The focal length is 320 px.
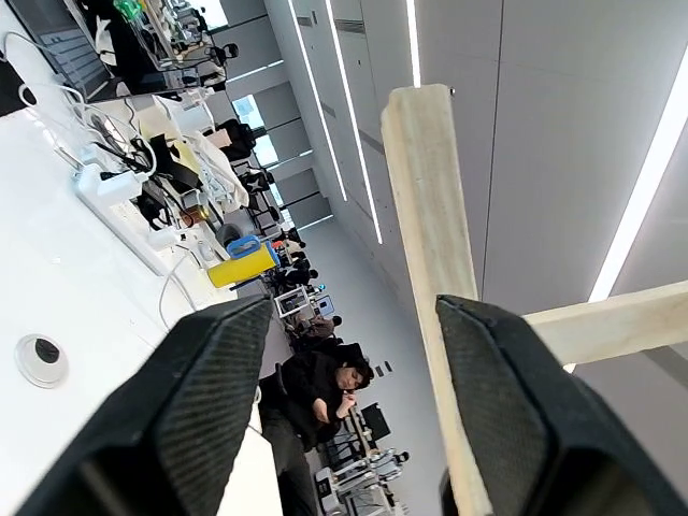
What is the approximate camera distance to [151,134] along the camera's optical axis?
1060 millimetres

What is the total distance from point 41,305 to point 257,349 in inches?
16.11

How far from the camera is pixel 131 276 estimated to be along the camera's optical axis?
0.57 m

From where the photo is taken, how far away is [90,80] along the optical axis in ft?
2.42

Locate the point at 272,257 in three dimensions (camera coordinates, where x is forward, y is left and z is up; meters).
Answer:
(1.016, 0.246, 0.077)

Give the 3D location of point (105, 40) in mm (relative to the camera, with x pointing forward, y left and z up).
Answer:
(900, 685, 676)

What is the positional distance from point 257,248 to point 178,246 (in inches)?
8.51

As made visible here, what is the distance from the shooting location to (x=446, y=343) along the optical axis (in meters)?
0.09

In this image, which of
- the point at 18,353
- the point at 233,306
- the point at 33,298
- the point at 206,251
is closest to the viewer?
the point at 233,306

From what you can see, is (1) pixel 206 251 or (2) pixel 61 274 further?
(1) pixel 206 251

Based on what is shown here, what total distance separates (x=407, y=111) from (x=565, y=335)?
0.10 metres

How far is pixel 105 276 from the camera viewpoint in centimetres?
49.5

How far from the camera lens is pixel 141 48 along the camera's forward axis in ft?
3.11

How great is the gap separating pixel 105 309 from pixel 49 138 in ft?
0.99

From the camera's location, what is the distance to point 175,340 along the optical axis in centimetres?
6.6

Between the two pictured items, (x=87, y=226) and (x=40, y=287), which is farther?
(x=87, y=226)

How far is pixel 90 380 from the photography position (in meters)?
0.38

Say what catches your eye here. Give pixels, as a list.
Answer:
- raised leg (430, 204)
